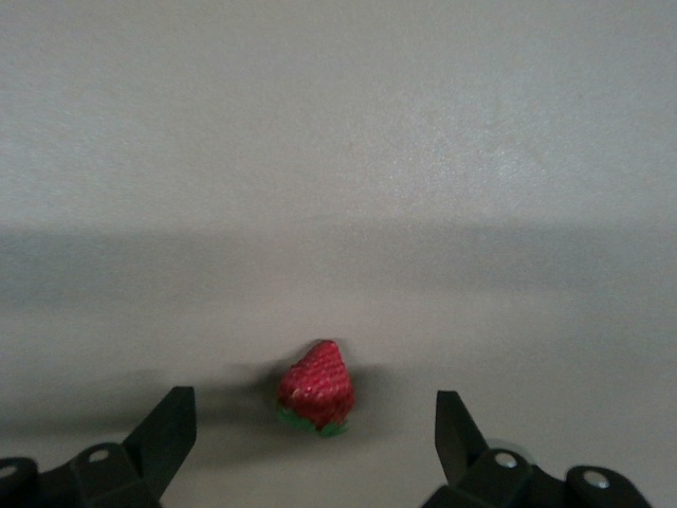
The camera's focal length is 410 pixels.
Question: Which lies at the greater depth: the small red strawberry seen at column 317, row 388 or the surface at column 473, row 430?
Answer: The small red strawberry seen at column 317, row 388.

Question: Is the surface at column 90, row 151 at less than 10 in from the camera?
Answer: Yes.

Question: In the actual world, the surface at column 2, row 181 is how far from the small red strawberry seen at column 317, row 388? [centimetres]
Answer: 14.2 cm.

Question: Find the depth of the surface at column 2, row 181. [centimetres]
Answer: 15.1 cm.

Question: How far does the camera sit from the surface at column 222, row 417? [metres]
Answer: 0.175 m.

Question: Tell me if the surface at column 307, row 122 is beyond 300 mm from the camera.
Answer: No.

